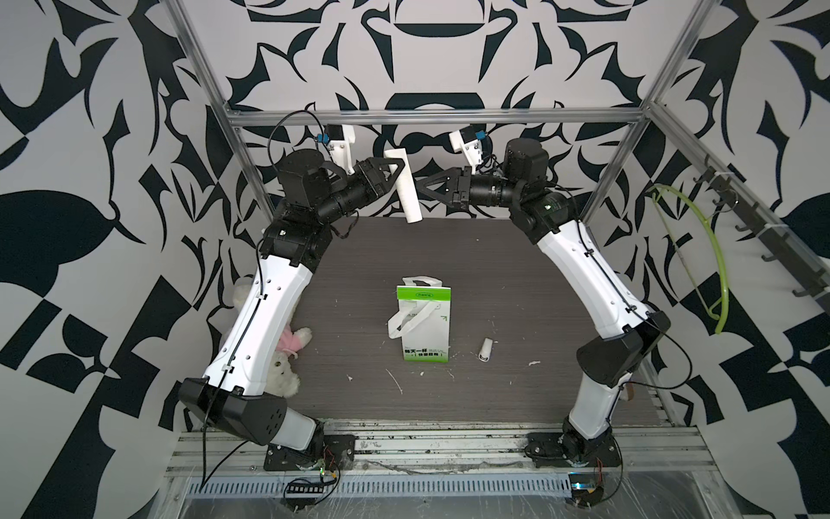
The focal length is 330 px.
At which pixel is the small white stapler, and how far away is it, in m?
(485, 353), 0.878 m
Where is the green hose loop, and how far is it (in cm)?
(653, 189), 90.8 cm
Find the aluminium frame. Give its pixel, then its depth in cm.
(647, 114), 91.5 cm
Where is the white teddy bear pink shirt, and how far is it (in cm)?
(282, 377), 79.9 cm
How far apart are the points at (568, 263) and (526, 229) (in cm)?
8.3
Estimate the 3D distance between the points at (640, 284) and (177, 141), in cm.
129.8
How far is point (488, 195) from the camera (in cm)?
58.1
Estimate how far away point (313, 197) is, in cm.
48.2
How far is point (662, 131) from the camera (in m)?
0.854
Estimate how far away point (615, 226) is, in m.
1.096
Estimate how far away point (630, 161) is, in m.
1.033
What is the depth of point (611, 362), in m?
0.484
